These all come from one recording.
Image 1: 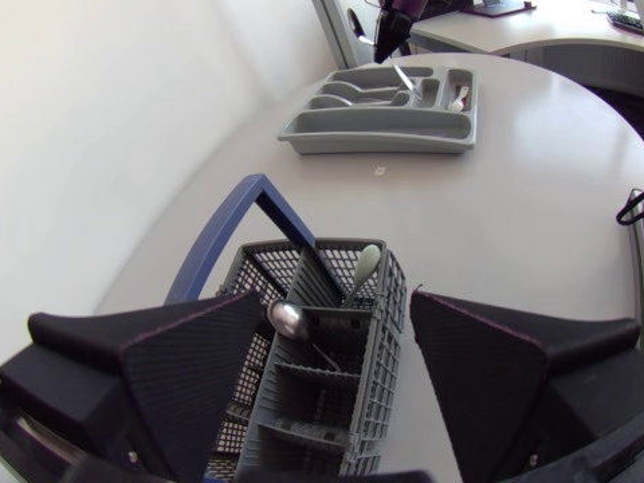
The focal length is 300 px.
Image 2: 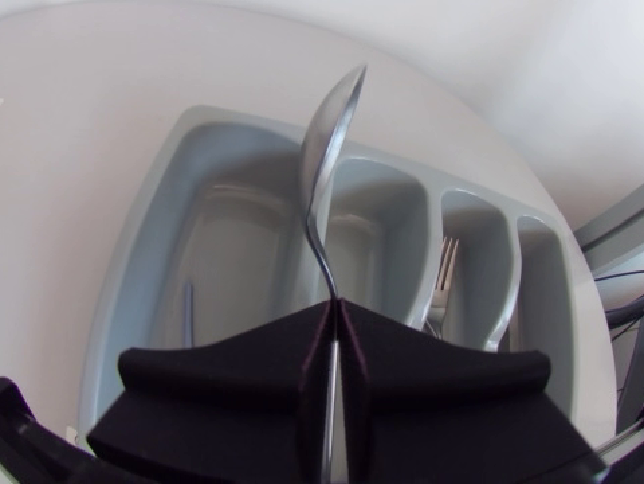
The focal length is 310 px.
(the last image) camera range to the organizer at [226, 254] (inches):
7.2
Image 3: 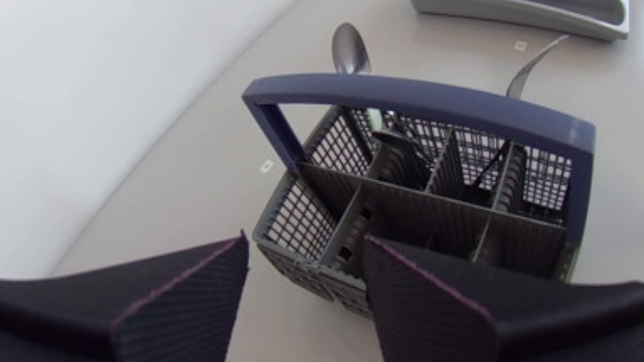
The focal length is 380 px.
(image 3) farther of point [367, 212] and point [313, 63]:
point [313, 63]
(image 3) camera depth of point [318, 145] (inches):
12.7
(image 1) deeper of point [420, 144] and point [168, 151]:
point [168, 151]
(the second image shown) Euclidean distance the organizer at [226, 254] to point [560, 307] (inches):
9.4
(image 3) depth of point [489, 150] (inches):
10.9
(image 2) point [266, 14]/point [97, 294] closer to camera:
point [97, 294]
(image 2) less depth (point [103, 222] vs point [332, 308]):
point [332, 308]
